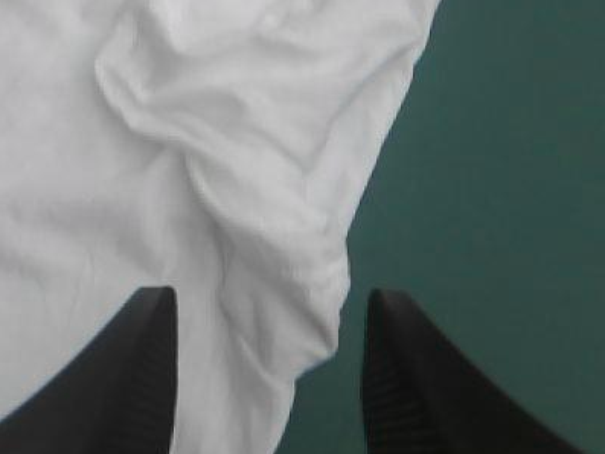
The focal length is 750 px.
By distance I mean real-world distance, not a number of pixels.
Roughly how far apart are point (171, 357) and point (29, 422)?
3.7 cm

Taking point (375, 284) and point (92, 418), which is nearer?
point (92, 418)

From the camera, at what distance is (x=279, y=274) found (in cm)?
27.0

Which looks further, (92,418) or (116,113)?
(116,113)

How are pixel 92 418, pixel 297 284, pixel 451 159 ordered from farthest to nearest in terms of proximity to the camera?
1. pixel 451 159
2. pixel 297 284
3. pixel 92 418

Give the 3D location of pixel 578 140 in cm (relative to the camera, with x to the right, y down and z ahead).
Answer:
(12.0, -3.8, 33.6)

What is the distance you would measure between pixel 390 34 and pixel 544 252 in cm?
11.2

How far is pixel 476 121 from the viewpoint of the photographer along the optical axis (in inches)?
13.03

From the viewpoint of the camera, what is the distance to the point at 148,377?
98 millimetres

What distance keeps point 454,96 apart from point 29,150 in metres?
0.182

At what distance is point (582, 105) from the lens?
0.340 meters

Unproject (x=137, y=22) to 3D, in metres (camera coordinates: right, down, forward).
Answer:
(-0.070, -0.087, 0.312)

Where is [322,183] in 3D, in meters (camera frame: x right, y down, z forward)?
(0.008, -0.018, 0.312)

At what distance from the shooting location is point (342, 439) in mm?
299

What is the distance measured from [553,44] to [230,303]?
0.615 feet

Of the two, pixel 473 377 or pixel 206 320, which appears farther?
pixel 206 320

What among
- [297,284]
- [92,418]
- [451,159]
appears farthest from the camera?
[451,159]

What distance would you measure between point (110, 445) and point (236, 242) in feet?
0.673

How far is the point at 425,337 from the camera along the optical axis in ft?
0.342

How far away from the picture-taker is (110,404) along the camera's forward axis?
8.5 centimetres

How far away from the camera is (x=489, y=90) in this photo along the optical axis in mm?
335

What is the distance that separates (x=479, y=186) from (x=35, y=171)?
0.605 ft

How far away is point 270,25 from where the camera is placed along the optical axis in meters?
0.319
